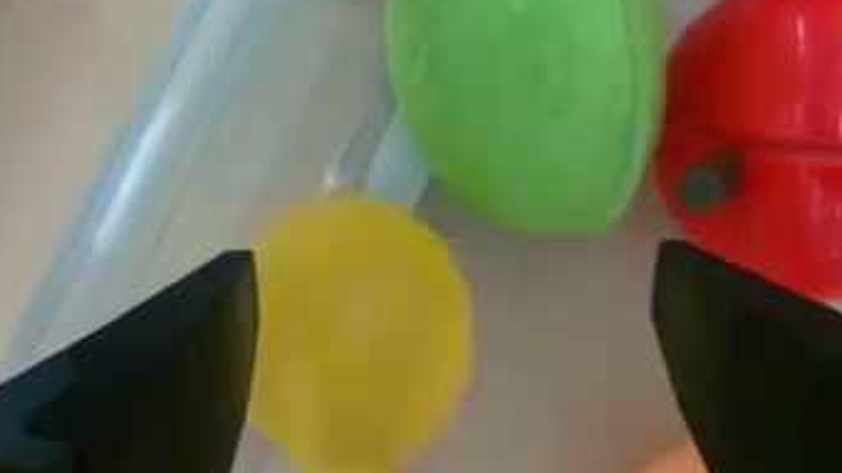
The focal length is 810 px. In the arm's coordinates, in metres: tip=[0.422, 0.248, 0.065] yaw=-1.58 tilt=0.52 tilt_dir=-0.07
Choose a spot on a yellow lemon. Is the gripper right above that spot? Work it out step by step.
Yellow lemon: at (365, 315)
Going straight down, the gripper lands at: (434, 282)
Gap right in the image ≈ -0.012 m
Gap up in the image ≈ -0.005 m
Image right, in the arm's axes = (cos(yaw), sin(yaw)) = (cos(-1.58), sin(-1.58)) = (-0.009, -1.000)
Image up, in the arm's axes = (-sin(yaw), cos(yaw)) = (1.000, -0.009)
Move = gap right × image right + gap up × image up = -0.012 × (-0.009, -1.000) + (-0.005) × (1.000, -0.009) = (-0.005, 0.012) m
New position = tip + move = (0.422, 0.248) + (-0.005, 0.012) = (0.417, 0.260) m
Length of the move = √((-0.005)² + 0.012²) = 0.013 m
Lined up (within 0.02 m)? 0.013 < 0.02, so yes
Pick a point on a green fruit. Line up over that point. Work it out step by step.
Green fruit: at (526, 13)
Going straight down, the gripper lands at: (434, 282)
Gap right in the image ≈ 0.014 m
Gap up in the image ≈ 0.042 m
Image right, in the arm's axes = (cos(yaw), sin(yaw)) = (cos(-1.58), sin(-1.58)) = (-0.009, -1.000)
Image up, in the arm's axes = (-sin(yaw), cos(yaw)) = (1.000, -0.009)
Move = gap right × image right + gap up × image up = 0.014 × (-0.009, -1.000) + 0.042 × (1.000, -0.009) = (0.042, -0.014) m
New position = tip + move = (0.422, 0.248) + (0.042, -0.014) = (0.464, 0.234) m
Length of the move = √(0.042² + (-0.014)²) = 0.044 m
Lined up before the move (within 0.02 m)? 0.044 ≥ 0.02, so no
